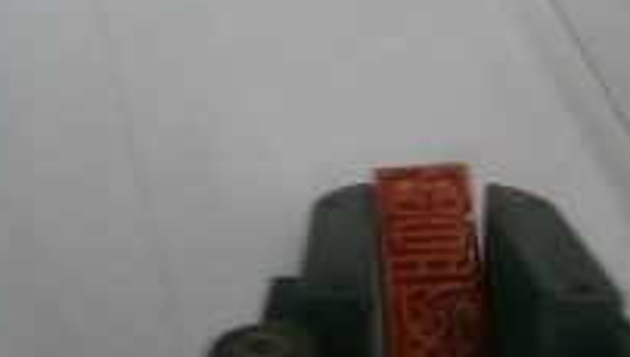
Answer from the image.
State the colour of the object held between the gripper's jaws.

Red, or reddish-orange

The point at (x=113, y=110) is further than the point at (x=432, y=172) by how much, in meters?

~0.043m

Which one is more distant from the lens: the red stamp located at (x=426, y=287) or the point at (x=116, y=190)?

the point at (x=116, y=190)

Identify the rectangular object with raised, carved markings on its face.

A carved block that looks like a seal or stamp

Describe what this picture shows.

A dark gripper holds a red rectangular block carved with raised, seal-like characters in front of a plain, pale grey surface.

